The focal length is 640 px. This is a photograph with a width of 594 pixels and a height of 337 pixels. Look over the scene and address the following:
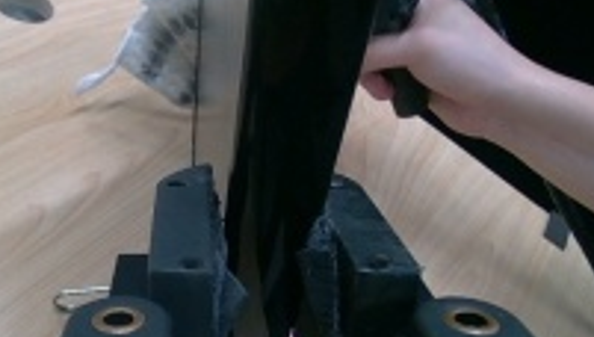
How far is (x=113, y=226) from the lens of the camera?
0.370 metres

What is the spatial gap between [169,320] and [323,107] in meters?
0.031

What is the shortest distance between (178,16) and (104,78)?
0.108 metres

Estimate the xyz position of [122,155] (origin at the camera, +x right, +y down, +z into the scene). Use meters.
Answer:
(-0.116, -0.009, 0.415)

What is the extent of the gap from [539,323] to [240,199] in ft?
1.520

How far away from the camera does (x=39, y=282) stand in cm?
31.9

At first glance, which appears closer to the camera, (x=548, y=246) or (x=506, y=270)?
(x=506, y=270)

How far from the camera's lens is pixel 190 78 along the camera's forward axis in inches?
16.41

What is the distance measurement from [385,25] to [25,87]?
239 mm

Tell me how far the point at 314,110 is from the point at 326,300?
0.025 metres

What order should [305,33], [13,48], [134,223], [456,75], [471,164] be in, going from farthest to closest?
[471,164]
[13,48]
[456,75]
[134,223]
[305,33]

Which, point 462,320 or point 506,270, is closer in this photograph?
point 462,320

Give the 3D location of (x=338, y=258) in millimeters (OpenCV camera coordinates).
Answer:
(5, 12, 88)

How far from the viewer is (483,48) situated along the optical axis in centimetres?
41.1

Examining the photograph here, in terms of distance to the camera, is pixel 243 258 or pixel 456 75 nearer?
pixel 243 258

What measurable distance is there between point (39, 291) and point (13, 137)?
0.377ft

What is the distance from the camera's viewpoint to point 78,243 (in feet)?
1.144

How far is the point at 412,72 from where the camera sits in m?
0.430

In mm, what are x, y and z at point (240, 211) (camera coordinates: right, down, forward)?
(-8, 6, 87)

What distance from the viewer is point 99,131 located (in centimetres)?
42.2

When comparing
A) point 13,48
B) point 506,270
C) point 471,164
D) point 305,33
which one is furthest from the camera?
point 471,164

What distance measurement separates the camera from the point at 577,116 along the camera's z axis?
392 millimetres

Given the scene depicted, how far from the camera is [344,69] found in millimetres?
77
